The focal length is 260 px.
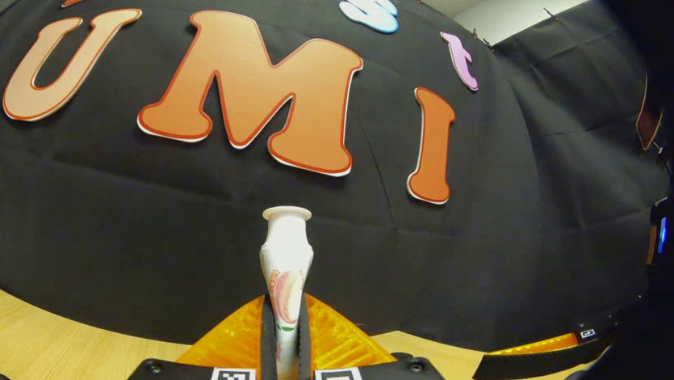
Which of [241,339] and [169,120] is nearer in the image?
[241,339]

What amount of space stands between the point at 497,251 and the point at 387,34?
693 mm

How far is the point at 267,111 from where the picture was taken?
43.1 cm

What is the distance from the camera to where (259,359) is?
68 millimetres

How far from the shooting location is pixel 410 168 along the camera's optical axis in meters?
0.59

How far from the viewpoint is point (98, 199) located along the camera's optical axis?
0.28 metres

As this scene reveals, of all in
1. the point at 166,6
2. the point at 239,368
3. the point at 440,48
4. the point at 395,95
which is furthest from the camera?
the point at 440,48

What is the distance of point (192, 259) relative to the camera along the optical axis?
13.84 inches

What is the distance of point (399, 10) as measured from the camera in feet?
1.99

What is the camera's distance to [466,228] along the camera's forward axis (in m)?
0.68

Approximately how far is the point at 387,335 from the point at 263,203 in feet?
1.61

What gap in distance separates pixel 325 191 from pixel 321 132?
12.8cm

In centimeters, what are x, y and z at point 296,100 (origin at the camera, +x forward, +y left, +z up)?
(45.7, 7.1, 19.1)

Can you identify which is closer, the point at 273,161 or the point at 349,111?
the point at 273,161

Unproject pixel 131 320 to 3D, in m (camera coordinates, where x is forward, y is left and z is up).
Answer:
(0.275, 0.325, -0.256)

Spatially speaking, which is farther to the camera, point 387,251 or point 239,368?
point 387,251

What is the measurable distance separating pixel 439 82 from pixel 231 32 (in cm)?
57.3

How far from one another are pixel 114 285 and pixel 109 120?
320 millimetres

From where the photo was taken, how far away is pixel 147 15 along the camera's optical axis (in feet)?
0.98

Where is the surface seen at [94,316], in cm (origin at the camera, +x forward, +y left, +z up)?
(23.4, 39.1, -25.3)

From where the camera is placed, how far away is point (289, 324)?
0.10 m

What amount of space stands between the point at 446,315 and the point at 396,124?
0.58m

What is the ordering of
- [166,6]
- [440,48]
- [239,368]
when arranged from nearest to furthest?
[239,368] < [166,6] < [440,48]
